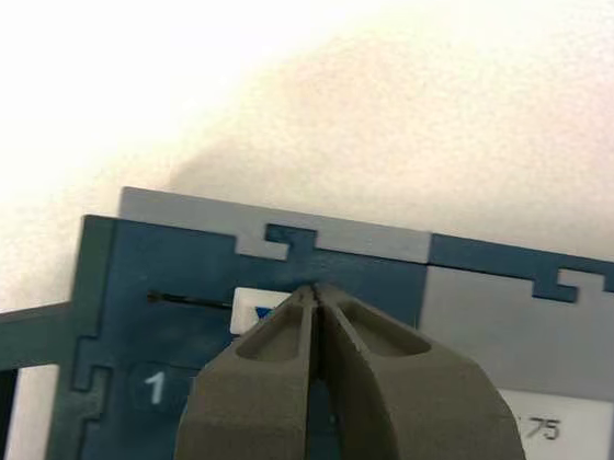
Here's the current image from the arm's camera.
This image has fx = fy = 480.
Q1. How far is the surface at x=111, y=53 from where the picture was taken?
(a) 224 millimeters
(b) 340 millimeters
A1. a

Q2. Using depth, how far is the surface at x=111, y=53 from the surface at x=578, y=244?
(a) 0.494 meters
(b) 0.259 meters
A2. b

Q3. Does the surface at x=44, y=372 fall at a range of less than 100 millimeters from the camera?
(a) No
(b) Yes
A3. a

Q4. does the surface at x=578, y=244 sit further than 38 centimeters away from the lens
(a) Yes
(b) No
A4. b

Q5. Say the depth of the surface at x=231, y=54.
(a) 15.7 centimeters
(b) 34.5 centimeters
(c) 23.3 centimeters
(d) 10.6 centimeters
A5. c

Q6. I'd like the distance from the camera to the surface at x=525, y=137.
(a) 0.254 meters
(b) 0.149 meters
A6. a

